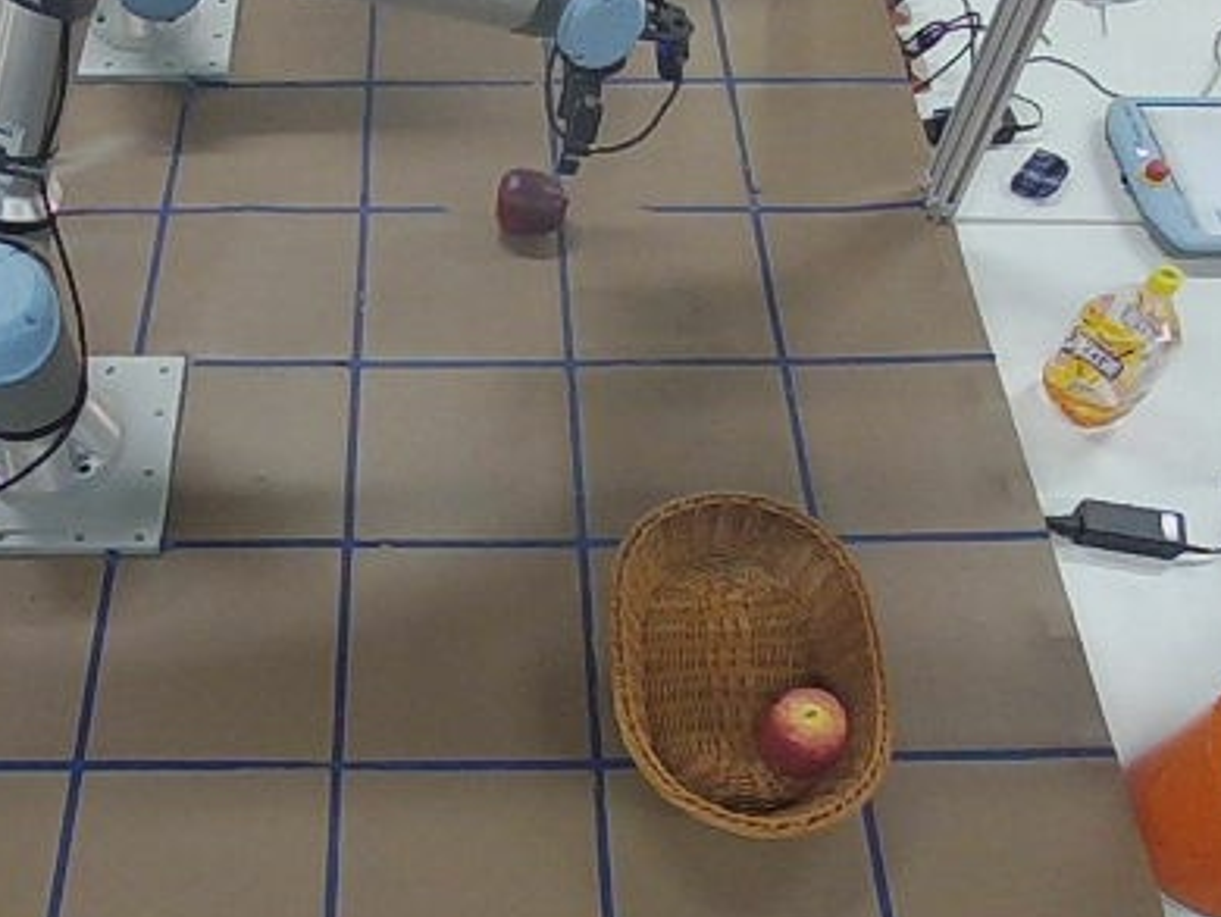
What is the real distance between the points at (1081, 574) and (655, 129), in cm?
76.1
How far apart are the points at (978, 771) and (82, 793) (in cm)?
82.2
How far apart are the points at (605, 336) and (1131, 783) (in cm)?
70.0
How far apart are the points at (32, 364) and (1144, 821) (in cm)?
108.9
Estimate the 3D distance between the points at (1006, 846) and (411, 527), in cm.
63.4
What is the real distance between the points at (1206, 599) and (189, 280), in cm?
119.0
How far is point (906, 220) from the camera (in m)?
1.40
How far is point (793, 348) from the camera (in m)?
1.30
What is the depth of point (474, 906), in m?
1.00
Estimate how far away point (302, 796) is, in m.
1.05
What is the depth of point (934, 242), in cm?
139.2
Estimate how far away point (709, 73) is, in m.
1.55
